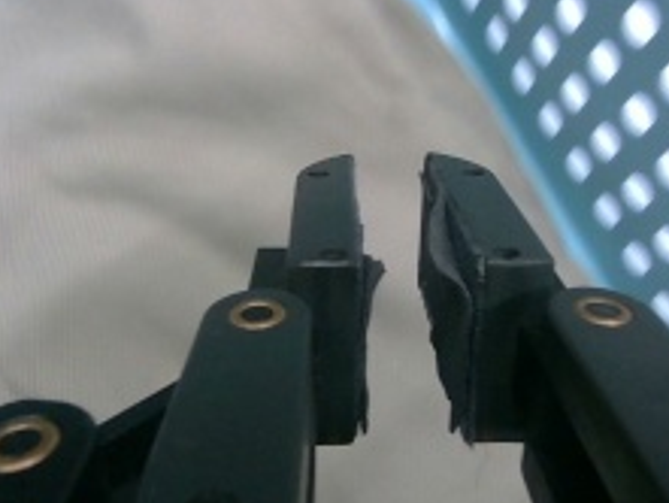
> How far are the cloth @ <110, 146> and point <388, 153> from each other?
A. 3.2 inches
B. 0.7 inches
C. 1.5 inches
A.
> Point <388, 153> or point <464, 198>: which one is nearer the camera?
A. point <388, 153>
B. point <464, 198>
B.
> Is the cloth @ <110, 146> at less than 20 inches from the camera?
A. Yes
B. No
A.
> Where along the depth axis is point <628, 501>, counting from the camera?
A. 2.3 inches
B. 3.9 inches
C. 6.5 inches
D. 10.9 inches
A.
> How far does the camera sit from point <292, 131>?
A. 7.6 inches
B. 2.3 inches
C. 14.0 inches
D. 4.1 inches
A.
